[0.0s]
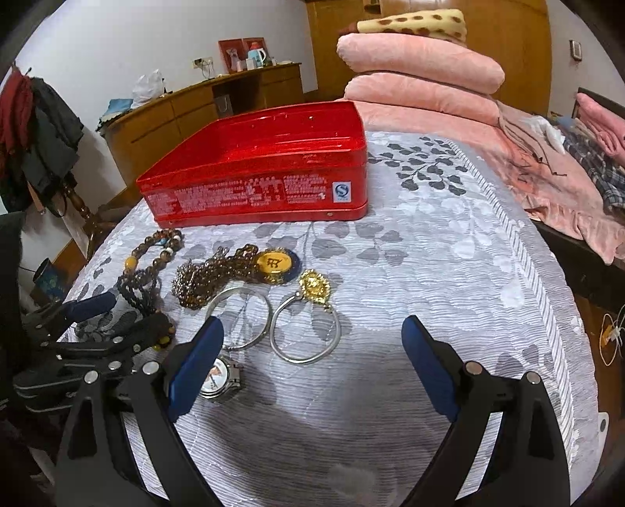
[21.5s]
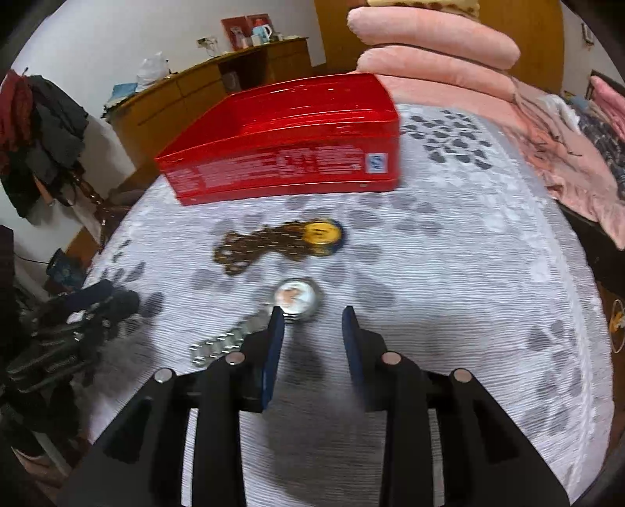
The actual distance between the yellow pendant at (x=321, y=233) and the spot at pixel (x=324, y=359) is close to 3.5 inches.
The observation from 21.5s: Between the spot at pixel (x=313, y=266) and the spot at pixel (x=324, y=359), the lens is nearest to the spot at pixel (x=324, y=359).
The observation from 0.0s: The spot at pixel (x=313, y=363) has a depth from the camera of 5.1 inches.
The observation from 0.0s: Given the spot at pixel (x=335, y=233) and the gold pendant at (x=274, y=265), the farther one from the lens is the spot at pixel (x=335, y=233).
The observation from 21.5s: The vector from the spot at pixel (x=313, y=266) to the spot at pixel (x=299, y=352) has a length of 2.4 inches.
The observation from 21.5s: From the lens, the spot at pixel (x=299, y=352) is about 5.2 inches away.
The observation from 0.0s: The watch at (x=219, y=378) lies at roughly 4.6 inches from the camera.
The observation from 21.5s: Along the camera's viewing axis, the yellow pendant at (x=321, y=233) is 6.9 inches out.
